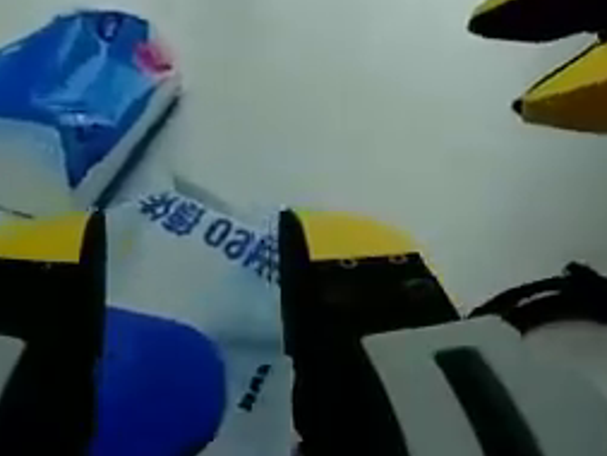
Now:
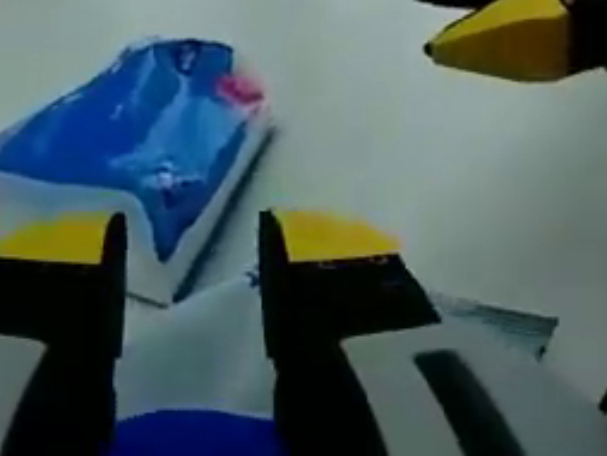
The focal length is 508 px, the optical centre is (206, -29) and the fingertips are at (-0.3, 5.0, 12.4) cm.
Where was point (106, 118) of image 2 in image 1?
[36, 69]
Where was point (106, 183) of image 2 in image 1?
[34, 119]
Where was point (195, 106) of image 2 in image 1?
[112, 67]
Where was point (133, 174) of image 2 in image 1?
[54, 112]
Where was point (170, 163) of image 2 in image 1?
[85, 107]
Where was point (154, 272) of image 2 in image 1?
[64, 195]
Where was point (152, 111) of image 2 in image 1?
[74, 66]
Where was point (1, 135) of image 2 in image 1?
out of view
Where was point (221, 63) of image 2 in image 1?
[138, 34]
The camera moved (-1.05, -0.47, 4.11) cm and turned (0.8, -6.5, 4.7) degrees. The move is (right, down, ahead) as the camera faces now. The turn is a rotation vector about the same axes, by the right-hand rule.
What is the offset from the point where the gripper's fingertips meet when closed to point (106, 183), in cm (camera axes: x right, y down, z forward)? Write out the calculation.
Same point in image 1: (34, 119)
Lens distortion: significant, but it mostly cancels in the depth
Without the rotation = (34, 119) rotated by (-0.8, 6.5, -4.7) degrees = (108, 133)
Disparity in y = 133 - 183 = -50 px
Pixels from centre = 133 - (-29) = 162 px
Depth = (focal length * move down - pixels from centre * move ahead) / disparity = (508 * (-0.47) - 162 * 4.11) / (-50) = (-238.76 - 665.82) / (-50) = -904.58 / (-50) = 18.1 cm
Right of the camera: about -3.8 cm
Down from the camera: about 8.2 cm
Offset = (right, down, depth) - fingertips = (-3.8, 8.2, 18.1) - (-0.3, 5.0, 12.4) = (-3.5, 3.2, 5.7) cm
If I closed now, would that point be between the fingertips? no
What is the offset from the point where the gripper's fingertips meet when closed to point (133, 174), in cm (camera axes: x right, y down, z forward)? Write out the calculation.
Same point in image 1: (54, 112)
Lens distortion: significant, but it mostly cancels in the depth
Without the rotation = (54, 112) rotated by (-0.8, 6.5, -4.7) degrees = (126, 125)
Disparity in y = 125 - 174 = -49 px
Pixels from centre = 125 - (-29) = 154 px
Depth = (focal length * move down - pixels from centre * move ahead) / disparity = (508 * (-0.47) - 154 * 4.11) / (-49) = (-238.76 - 632.94) / (-49) = -871.7 / (-49) = 17.8 cm
Right of the camera: about -2.7 cm
Down from the camera: about 7.6 cm
Offset = (right, down, depth) - fingertips = (-2.7, 7.6, 17.8) - (-0.3, 5.0, 12.4) = (-2.4, 2.6, 5.4) cm
If I closed now, would that point be between the fingertips? no
